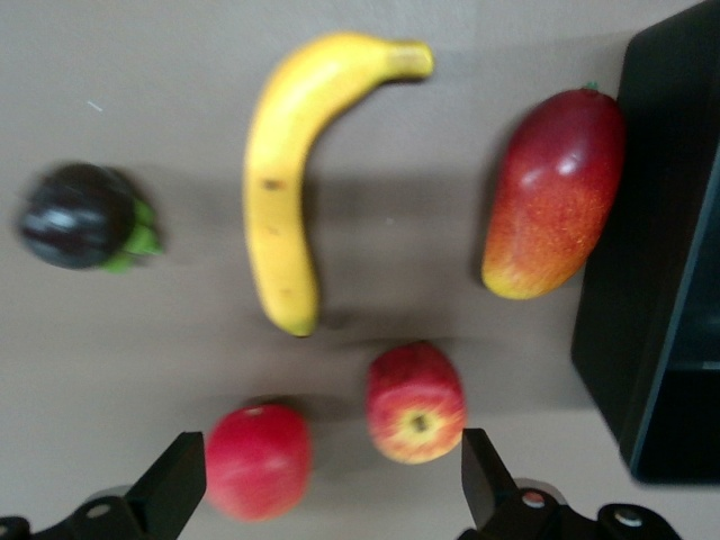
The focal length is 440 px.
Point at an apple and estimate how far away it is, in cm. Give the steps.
Pixel: (416, 411)
Edge pixels: (400, 347), (428, 460)
Size in pixels = √((428 − 400)² + (460 − 347)²) = 116 px
True size ≈ 7.3 cm
Depth = focal length × true size ÷ size in pixels = 440 × 7.3 ÷ 116 = 27.7 cm
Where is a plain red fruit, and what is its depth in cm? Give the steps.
Pixel: (564, 160)
Edge pixels: (529, 297), (581, 89)
Size in pixels = √((581 − 529)² + (297 − 89)²) = 214 px
True size ≈ 11.4 cm
Depth = focal length × true size ÷ size in pixels = 440 × 11.4 ÷ 214 = 23.4 cm
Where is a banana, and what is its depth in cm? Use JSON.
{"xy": [335, 70], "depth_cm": 22.1}
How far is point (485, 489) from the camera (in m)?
0.120
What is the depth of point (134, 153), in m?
0.270
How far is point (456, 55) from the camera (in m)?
0.246
